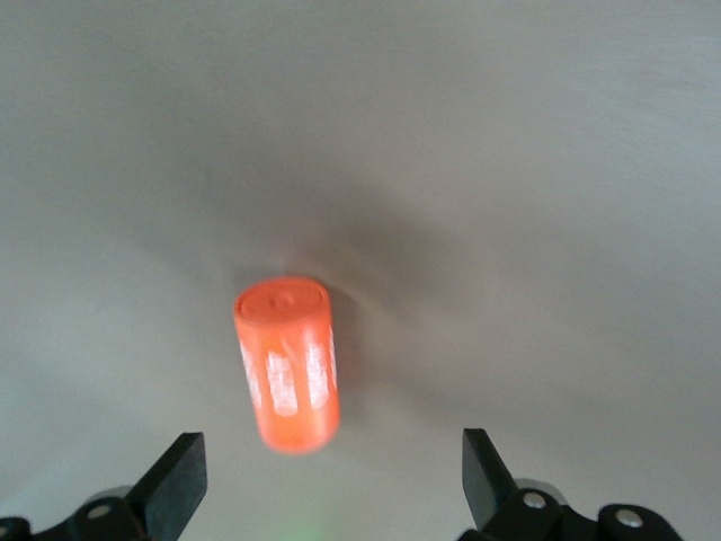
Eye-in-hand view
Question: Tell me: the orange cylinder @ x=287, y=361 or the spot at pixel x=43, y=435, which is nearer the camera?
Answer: the orange cylinder @ x=287, y=361

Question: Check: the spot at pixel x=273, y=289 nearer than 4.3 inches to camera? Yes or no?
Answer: no

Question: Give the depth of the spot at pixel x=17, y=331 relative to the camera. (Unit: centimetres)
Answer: 31.0 centimetres

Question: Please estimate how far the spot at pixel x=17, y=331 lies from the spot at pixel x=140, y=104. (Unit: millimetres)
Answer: 217 millimetres

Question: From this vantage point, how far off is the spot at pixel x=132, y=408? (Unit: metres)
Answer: 0.321 metres

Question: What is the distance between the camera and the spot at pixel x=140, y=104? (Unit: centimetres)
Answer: 20.2 centimetres

